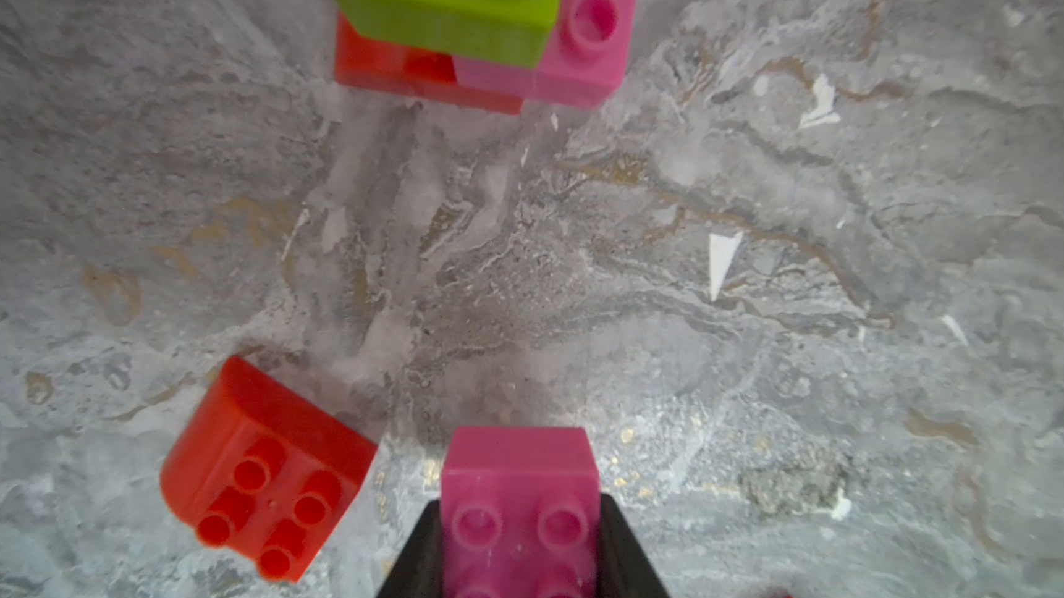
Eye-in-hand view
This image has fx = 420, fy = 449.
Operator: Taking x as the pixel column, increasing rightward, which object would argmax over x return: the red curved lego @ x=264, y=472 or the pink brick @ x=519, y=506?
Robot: the pink brick
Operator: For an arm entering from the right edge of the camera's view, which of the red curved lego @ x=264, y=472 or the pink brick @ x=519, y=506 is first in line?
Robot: the pink brick
